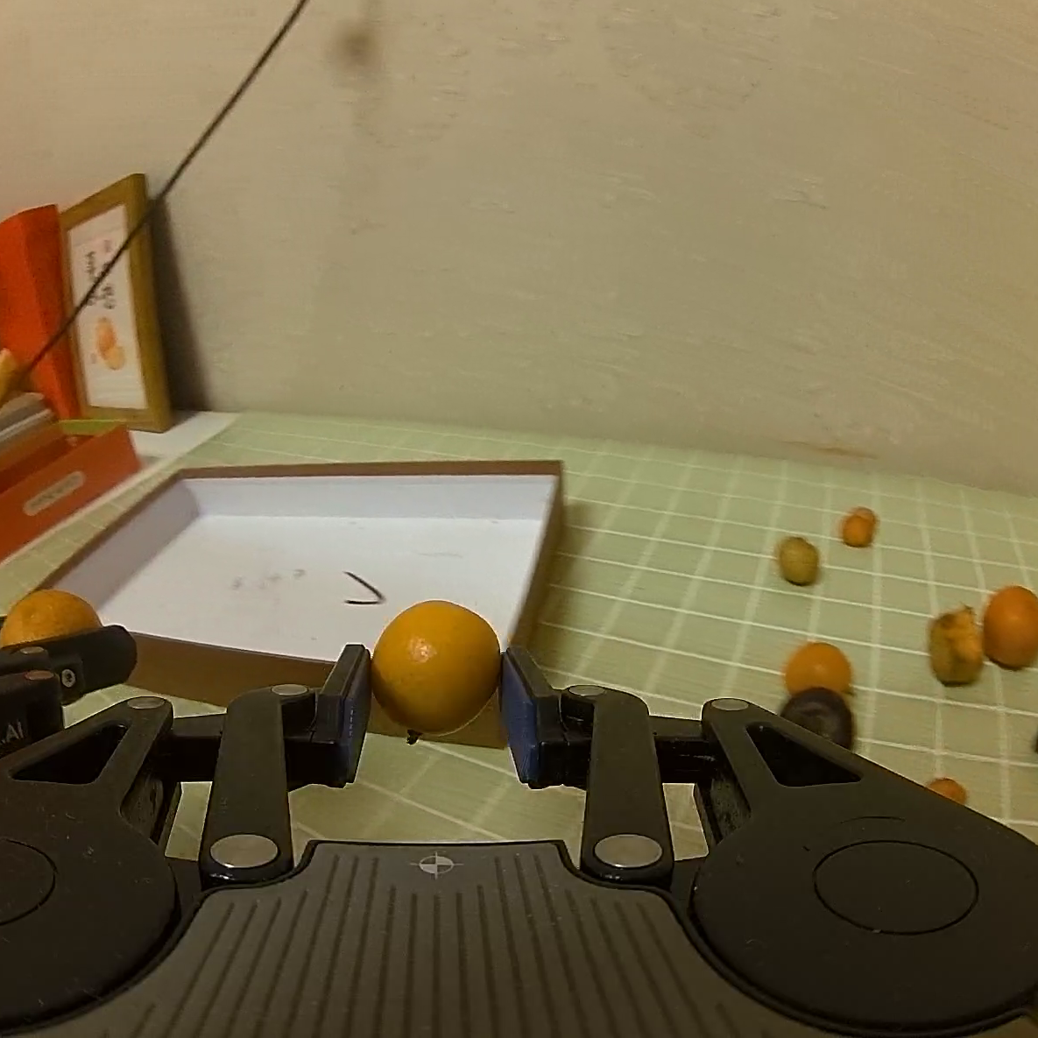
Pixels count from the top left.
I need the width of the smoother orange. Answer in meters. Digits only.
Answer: 0.027
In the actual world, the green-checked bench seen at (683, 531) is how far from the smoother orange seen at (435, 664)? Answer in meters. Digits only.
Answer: 0.327
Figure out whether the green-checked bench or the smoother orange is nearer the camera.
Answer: smoother orange
